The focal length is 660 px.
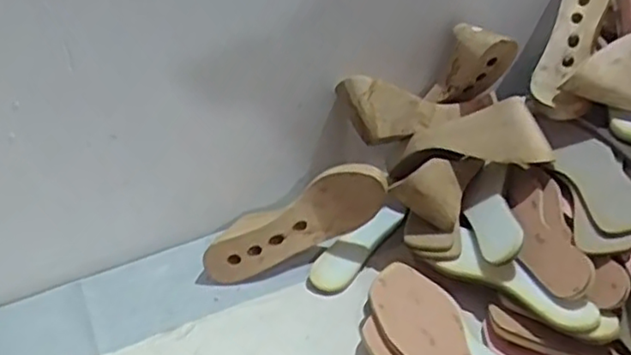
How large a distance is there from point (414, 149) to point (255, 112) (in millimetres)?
205

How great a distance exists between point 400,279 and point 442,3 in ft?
1.045

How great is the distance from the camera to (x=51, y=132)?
68.5 centimetres

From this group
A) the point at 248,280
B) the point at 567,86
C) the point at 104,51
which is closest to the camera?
the point at 104,51

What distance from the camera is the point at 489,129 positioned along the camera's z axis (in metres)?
0.765

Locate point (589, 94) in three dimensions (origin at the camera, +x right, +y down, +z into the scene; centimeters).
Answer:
(30.3, -9.2, 73.0)

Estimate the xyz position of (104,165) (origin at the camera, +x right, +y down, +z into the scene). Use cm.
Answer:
(-23.8, -1.3, 74.1)

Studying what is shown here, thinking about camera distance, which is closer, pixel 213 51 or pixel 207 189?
pixel 213 51

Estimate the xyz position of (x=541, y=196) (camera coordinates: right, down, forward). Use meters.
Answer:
(0.260, 0.022, 0.760)

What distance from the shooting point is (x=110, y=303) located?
76.8 centimetres

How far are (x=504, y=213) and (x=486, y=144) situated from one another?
0.272 feet

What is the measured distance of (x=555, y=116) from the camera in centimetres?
77.9

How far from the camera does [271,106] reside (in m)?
0.821

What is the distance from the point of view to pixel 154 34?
2.243 feet

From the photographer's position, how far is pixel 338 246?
82.1cm

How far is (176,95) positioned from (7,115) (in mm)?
179

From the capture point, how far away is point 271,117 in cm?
83.4

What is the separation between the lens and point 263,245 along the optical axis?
31.40 inches

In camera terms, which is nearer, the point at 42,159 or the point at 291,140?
the point at 42,159

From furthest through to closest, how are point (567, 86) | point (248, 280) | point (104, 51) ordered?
point (248, 280)
point (567, 86)
point (104, 51)

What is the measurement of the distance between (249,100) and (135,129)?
14.6 cm

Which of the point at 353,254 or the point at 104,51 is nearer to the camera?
the point at 104,51

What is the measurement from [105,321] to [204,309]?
0.364ft
